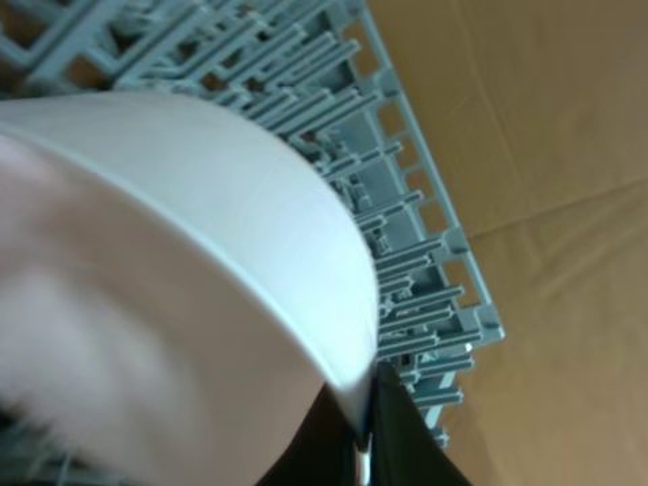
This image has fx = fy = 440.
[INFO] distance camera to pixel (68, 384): 15.1 centimeters
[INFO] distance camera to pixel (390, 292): 46.7 centimeters
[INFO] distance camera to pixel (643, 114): 43.4 centimeters
